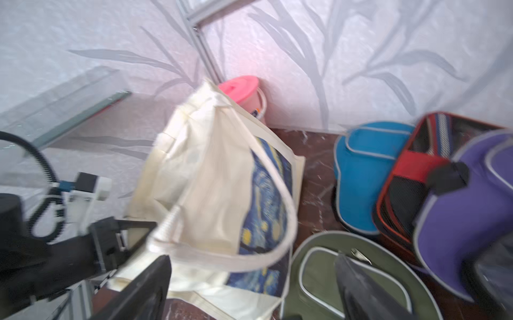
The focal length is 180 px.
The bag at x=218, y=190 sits 4.0 in from the gripper's fingertips.
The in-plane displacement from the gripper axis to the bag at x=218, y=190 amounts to 1.4 in to the left and 0.9 in down.
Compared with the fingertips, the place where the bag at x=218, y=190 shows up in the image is higher.
